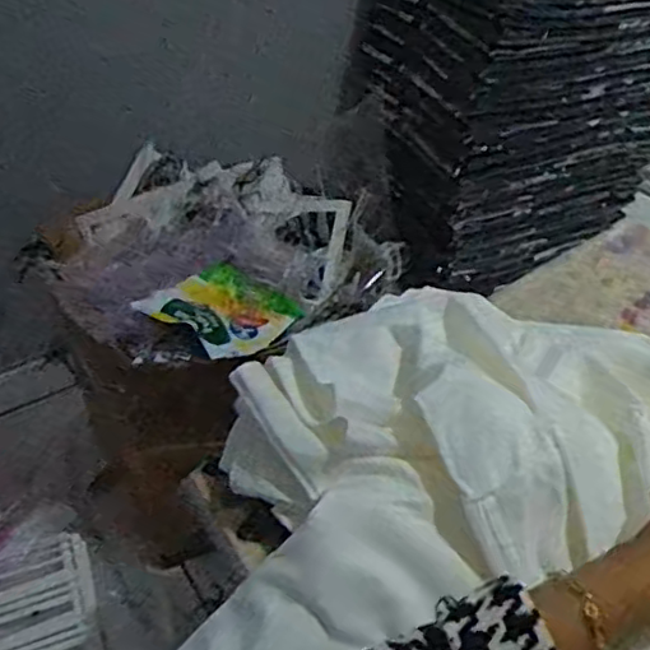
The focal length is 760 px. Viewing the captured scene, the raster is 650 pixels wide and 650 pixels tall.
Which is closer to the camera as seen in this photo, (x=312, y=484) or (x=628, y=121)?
(x=312, y=484)

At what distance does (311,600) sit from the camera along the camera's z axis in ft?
1.365

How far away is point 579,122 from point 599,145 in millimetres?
59

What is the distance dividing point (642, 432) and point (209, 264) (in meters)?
0.471

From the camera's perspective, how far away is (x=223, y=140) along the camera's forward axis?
3.277 ft

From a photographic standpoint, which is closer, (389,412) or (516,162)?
(389,412)

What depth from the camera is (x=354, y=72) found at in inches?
41.31

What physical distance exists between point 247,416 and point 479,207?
63.1 centimetres

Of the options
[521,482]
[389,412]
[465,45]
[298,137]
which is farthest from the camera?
[298,137]

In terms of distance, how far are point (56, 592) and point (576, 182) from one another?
826mm

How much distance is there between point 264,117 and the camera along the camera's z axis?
1041 mm

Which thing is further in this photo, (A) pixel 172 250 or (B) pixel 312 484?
(A) pixel 172 250

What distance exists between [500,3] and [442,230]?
0.920 ft

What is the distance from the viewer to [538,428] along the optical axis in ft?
1.368

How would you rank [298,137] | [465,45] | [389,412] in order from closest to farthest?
1. [389,412]
2. [465,45]
3. [298,137]

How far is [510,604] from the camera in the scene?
0.351 metres

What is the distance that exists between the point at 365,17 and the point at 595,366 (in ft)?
2.416

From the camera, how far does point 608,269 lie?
60.1 centimetres

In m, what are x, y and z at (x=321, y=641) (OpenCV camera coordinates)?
(-0.002, 0.171, 0.411)

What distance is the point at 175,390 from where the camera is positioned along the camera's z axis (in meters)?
0.649

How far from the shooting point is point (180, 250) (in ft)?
2.528

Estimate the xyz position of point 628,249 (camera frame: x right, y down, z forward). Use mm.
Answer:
(246, -61, 617)

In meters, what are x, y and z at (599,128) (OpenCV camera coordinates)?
(0.369, -0.265, 1.023)
